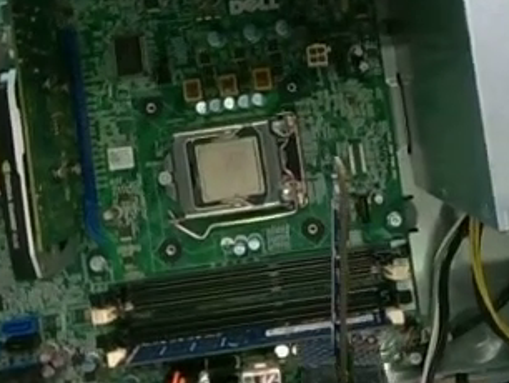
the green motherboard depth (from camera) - 35 cm.
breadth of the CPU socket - 5 cm.
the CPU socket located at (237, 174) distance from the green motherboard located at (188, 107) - 4 cm.
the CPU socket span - 7 cm.
